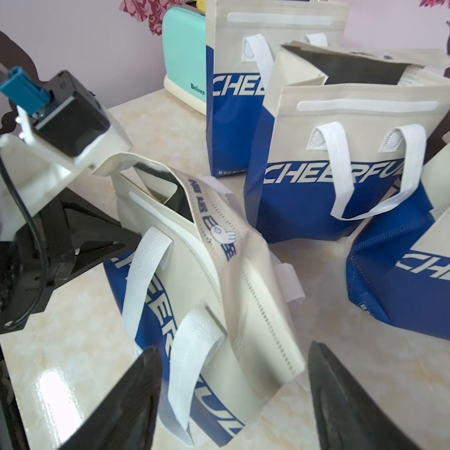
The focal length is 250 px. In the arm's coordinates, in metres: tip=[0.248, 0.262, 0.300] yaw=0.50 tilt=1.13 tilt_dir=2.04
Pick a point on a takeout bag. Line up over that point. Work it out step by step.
Takeout bag: pixel (201, 286)
Where the gripper would land: (227, 386)
Error right in the picture: about -0.019 m
Error up in the picture: about 0.050 m
Picture right, in the arm's axes = (cos(yaw), sin(yaw)) = (cos(0.50), sin(0.50)) = (0.878, 0.479)
Picture up, in the arm's axes = (-sin(yaw), cos(yaw)) = (-0.479, 0.878)
Move = error right * picture right + error up * picture up = -0.019 * (0.878, 0.479) + 0.050 * (-0.479, 0.878) = (-0.041, 0.035) m
Goal = tip + move = (0.248, 0.262) + (-0.041, 0.035) = (0.207, 0.297) m
Distance to move = sqrt((-0.041)^2 + 0.035^2) = 0.054 m
Lined up already (within 0.02 m)? 0.054 >= 0.02, so no
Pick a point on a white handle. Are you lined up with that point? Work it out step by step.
White handle: pixel (414, 136)
Where the gripper would land: (227, 386)
Error right in the picture: about 0.189 m
Error up in the picture: about 0.206 m
Picture right, in the arm's axes = (cos(yaw), sin(yaw)) = (cos(0.50), sin(0.50)) = (0.878, 0.479)
Picture up, in the arm's axes = (-sin(yaw), cos(yaw)) = (-0.479, 0.878)
Move = error right * picture right + error up * picture up = 0.189 * (0.878, 0.479) + 0.206 * (-0.479, 0.878) = (0.067, 0.271) m
Goal = tip + move = (0.248, 0.262) + (0.067, 0.271) = (0.315, 0.533) m
Distance to move = sqrt(0.067^2 + 0.271^2) = 0.279 m
Lined up (within 0.02 m)? 0.279 >= 0.02, so no
